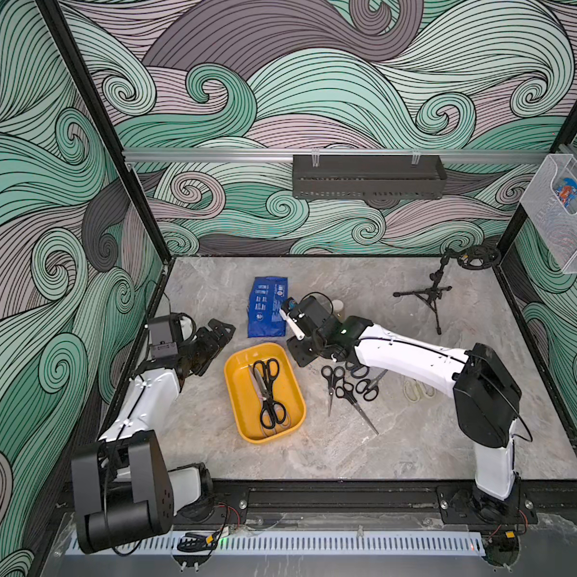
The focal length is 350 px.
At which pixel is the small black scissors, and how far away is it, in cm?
(370, 388), 92.3 cm
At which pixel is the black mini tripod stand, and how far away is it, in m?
(486, 258), 0.835 m
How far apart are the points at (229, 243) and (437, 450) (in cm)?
90.7
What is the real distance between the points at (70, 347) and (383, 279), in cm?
88.5
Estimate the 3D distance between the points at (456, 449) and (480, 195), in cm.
74.4
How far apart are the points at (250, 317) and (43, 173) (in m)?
0.59
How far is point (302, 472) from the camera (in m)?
0.79
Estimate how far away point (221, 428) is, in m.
0.86
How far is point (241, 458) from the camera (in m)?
0.81
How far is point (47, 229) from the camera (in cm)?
73.0
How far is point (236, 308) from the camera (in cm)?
109.3
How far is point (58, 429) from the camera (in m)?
0.76
